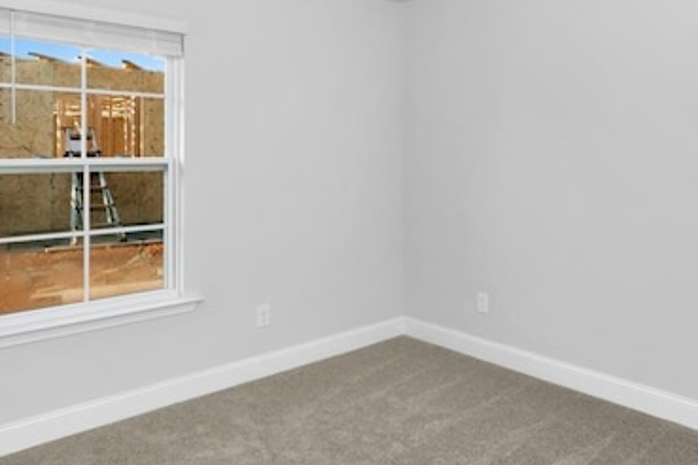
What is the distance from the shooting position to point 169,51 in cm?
329

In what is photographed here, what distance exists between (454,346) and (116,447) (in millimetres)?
2038

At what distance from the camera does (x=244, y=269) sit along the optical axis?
3698 millimetres

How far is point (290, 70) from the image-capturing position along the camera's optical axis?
3.75 metres

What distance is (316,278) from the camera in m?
4.02

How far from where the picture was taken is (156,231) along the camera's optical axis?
350cm

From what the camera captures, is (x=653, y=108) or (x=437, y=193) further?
(x=437, y=193)

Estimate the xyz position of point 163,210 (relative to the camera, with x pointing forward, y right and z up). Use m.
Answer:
(3.49, -0.99, 0.13)

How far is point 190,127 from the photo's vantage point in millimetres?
3401

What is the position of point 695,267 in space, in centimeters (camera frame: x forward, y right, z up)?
(277, 165, -17)

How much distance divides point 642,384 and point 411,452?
1.25 m

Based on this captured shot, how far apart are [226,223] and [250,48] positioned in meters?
1.02

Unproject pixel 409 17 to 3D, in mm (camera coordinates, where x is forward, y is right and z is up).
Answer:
(4183, 431, 1515)

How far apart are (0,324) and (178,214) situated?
0.92 metres

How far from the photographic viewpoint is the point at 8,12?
9.37ft

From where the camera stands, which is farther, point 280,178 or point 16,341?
point 280,178

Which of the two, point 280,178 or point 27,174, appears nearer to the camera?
point 27,174

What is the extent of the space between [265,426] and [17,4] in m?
2.24

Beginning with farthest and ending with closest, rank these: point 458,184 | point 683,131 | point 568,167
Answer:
point 458,184, point 568,167, point 683,131

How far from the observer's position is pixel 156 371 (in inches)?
136

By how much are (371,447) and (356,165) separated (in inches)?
74.8

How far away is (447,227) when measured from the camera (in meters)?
4.07

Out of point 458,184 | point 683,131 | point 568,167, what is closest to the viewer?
point 683,131
